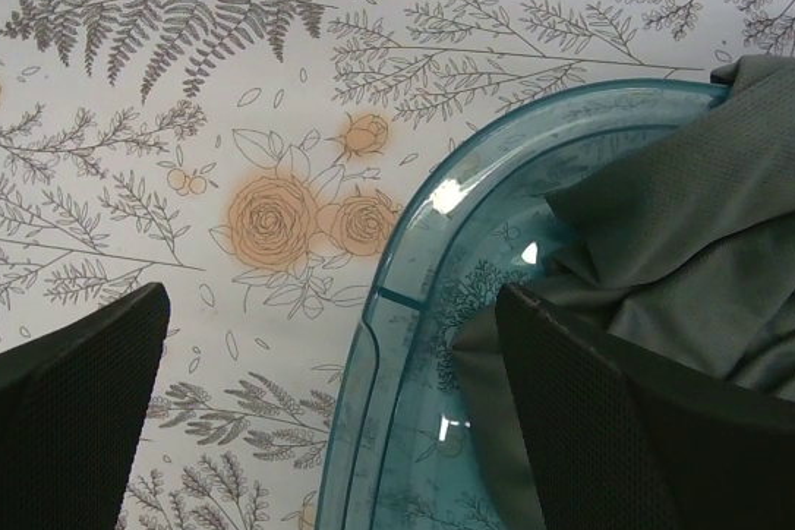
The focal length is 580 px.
Q1. Would lining up on the cloth located at (684,264) mean heading right? (Y/N)
A1. Y

Q2. I'd like the distance from the camera to the cloth located at (684,264). Tell me briefly.
A2. Around 8 inches.

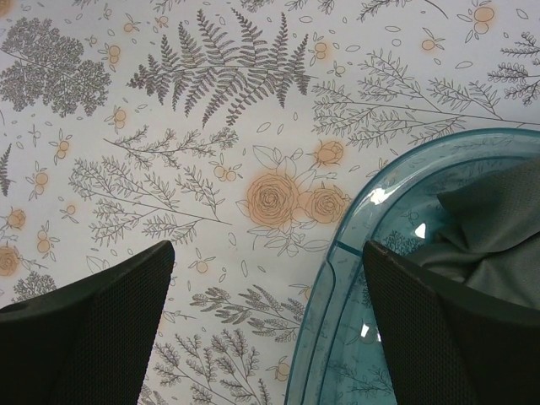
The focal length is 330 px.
Q3. Would lining up on the cloth located at (488,251) mean heading right? (Y/N)
A3. Y

Q4. I'd like the distance from the camera to the cloth located at (488,251). Tell me briefly.
A4. Around 7 inches.

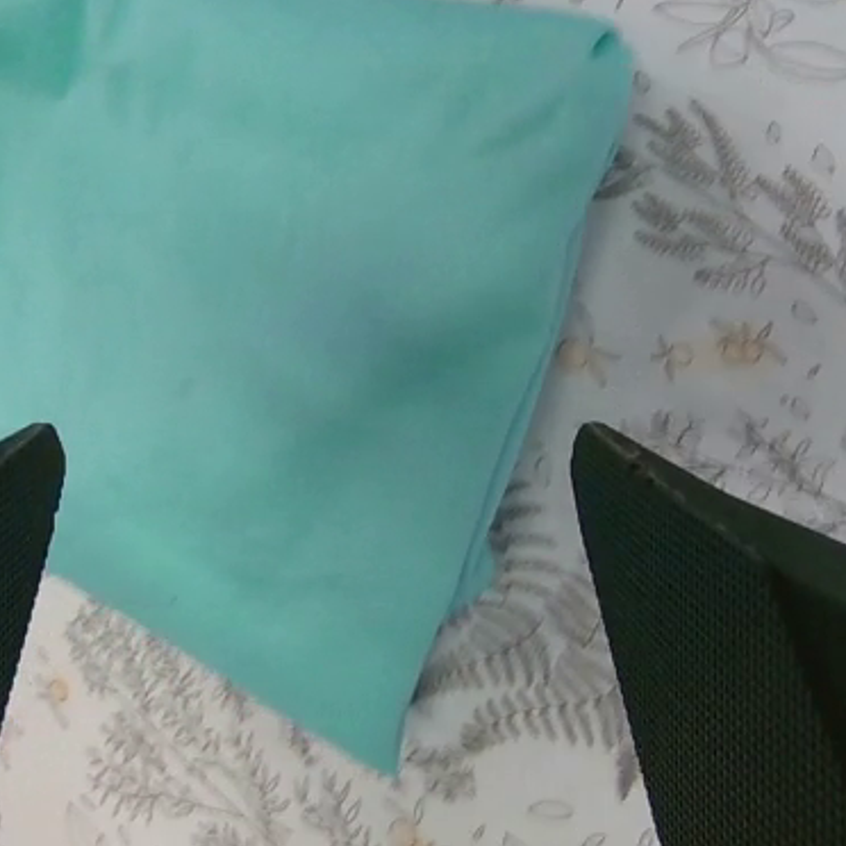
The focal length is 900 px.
Q5. Would lining up on the teal cloth located at (239,226) mean heading right? (Y/N)
A5. N

Q6. I'd like the distance from the camera to the teal cloth located at (239,226). Tell me briefly.
A6. Around 10 inches.

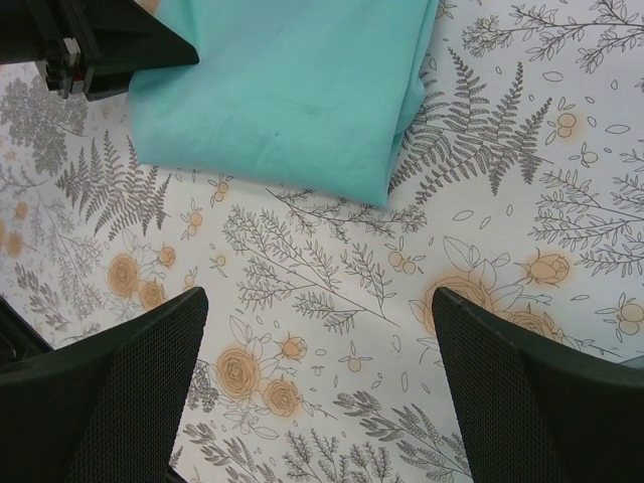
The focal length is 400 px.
Q7. Would lining up on the teal cloth located at (303,95) mean heading right? (Y/N)
A7. N

Q8. I'd like the distance from the camera to the teal cloth located at (303,95). Tell me briefly.
A8. Around 10 inches.

